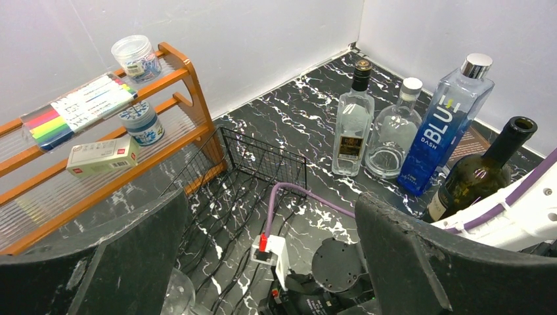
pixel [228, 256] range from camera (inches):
22.4
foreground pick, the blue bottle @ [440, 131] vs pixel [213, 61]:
blue bottle @ [440, 131]
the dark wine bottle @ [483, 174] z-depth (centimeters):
39.9
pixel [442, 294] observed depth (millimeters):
72
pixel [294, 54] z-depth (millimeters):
890
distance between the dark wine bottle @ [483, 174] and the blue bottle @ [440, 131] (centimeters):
10.5
